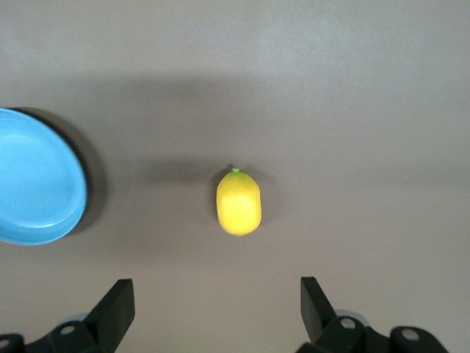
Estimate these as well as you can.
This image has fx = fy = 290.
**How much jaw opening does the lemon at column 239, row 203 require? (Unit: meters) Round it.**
approx. 0.06m

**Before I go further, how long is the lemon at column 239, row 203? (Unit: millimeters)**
approx. 88mm

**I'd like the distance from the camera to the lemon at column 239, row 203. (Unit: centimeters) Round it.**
approx. 35cm

